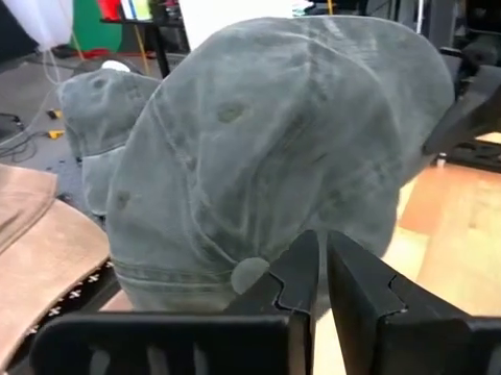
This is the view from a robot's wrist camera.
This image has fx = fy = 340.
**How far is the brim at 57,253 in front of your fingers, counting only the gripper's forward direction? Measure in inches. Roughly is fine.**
Approx. 5 inches.

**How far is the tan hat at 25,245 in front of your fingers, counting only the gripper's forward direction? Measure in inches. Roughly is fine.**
Approx. 5 inches.

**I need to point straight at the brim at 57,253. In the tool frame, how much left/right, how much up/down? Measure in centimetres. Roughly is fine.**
Go 18 centimetres left and 7 centimetres down.

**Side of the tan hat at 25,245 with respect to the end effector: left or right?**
The answer is left.

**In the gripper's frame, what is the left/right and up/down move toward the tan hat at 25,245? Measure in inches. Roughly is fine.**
Move 8 inches left and 3 inches down.

